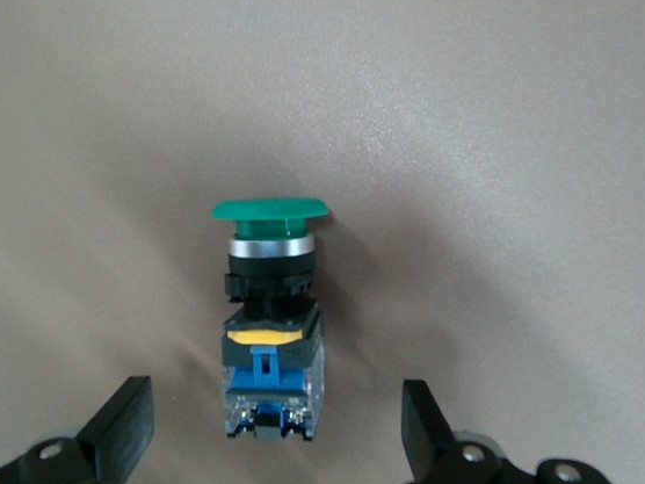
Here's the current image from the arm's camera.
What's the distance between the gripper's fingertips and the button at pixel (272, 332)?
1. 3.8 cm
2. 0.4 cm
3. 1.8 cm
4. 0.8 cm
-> 1
